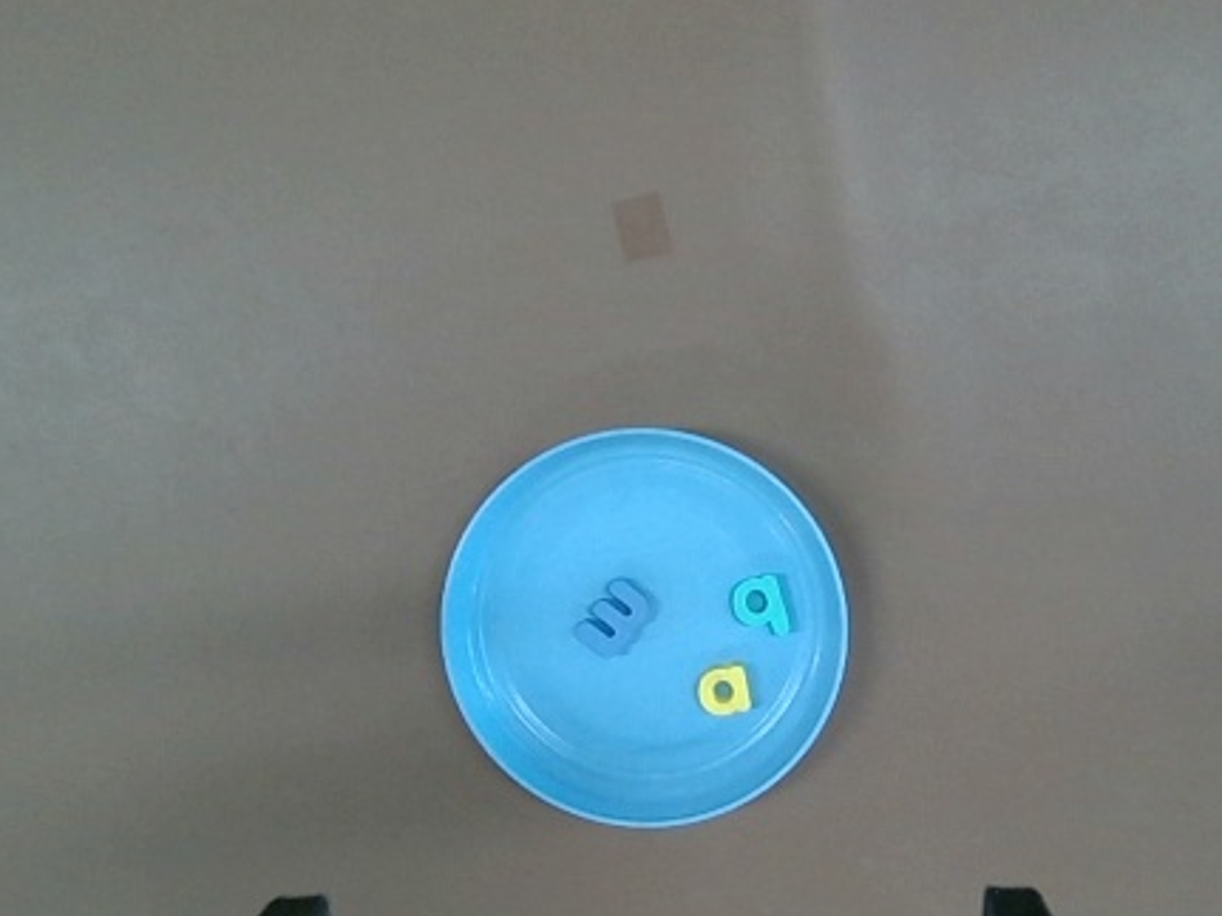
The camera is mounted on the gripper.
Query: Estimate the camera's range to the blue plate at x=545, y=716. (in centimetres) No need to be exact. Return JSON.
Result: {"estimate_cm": 56}
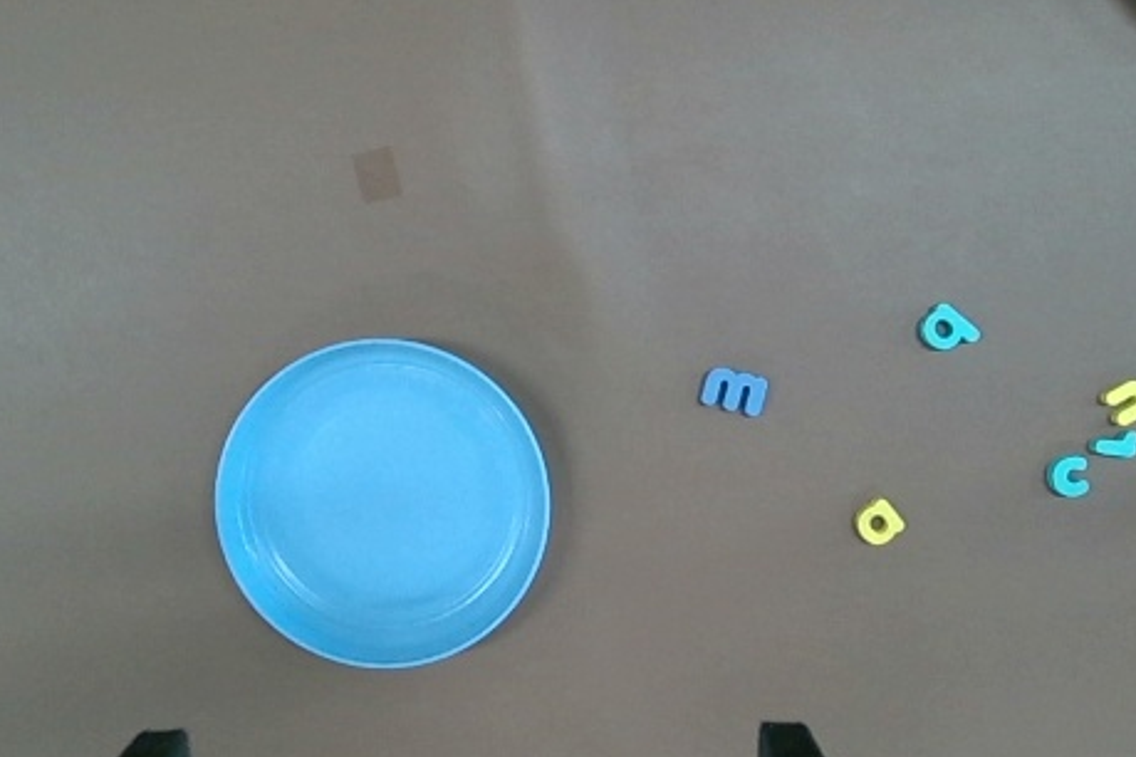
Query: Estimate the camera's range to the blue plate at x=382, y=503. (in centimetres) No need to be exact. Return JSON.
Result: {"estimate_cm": 58}
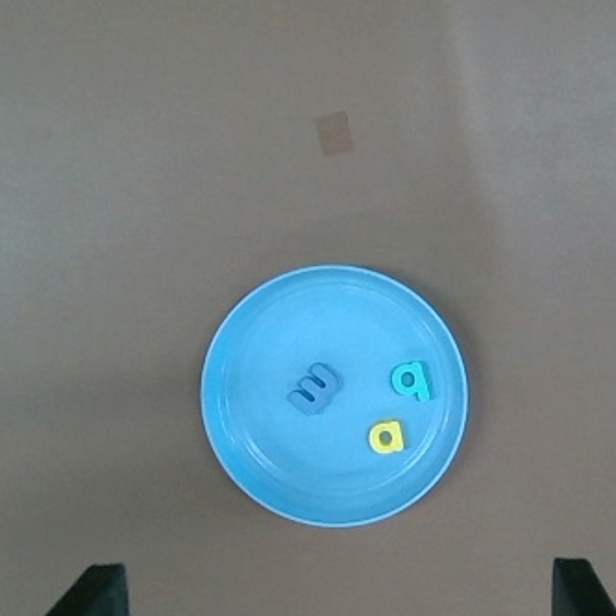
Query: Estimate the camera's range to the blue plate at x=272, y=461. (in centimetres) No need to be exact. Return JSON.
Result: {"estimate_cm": 55}
